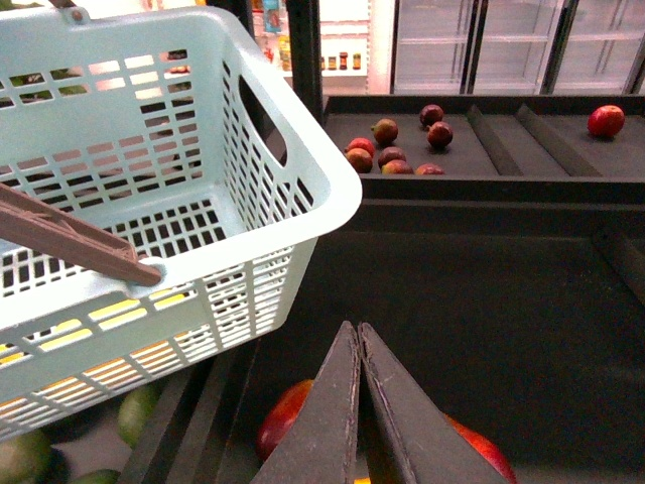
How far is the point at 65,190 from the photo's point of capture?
1.305ft

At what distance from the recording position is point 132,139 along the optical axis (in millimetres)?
409

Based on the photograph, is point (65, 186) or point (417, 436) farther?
point (65, 186)

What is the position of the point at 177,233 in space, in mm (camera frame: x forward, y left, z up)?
(434, 157, 15)

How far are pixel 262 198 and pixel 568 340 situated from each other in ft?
1.69

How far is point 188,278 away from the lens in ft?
0.61

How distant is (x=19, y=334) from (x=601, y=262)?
0.87 m

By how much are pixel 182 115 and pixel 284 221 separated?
0.28 metres

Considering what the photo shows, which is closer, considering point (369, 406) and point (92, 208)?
point (369, 406)

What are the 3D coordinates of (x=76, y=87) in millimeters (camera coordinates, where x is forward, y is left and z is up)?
(359, 223, 144)

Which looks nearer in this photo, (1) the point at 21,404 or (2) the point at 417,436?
(2) the point at 417,436

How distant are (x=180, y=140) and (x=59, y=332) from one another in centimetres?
26.8

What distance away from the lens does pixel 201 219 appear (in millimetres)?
449

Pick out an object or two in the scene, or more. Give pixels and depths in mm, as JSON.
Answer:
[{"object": "basket", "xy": [302, 171], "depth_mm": 268}]

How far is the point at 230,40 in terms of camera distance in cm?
34.0

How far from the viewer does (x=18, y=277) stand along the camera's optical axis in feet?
1.25

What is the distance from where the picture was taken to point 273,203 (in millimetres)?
330

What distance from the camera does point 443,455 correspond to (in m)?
0.06
